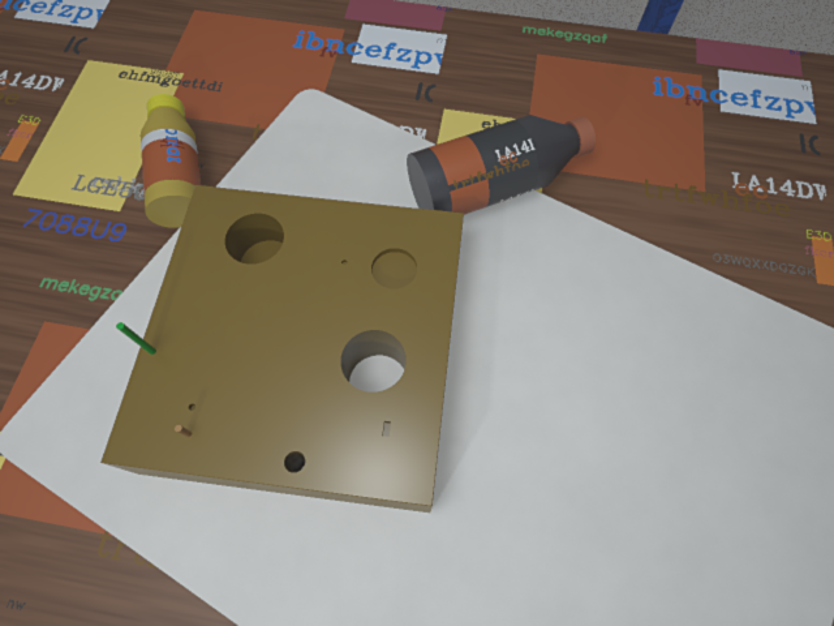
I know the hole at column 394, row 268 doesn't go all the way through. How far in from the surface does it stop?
~0.6cm
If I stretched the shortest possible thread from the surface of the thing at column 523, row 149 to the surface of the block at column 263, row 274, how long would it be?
~0.6cm
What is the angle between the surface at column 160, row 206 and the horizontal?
~90 degrees
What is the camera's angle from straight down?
~24 degrees
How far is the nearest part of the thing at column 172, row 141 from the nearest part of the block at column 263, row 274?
~0.5cm
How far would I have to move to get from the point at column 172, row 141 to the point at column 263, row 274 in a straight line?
~15.4cm
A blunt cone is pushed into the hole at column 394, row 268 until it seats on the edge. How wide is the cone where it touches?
~3.2cm
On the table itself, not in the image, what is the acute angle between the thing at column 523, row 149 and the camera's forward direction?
~68 degrees
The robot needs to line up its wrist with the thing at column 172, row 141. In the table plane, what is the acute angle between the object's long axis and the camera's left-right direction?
~76 degrees
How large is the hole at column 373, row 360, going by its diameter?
~4.3cm
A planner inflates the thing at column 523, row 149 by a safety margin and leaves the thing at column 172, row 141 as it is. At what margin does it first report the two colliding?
~16.7cm
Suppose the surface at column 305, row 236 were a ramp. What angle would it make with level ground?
~0 degrees
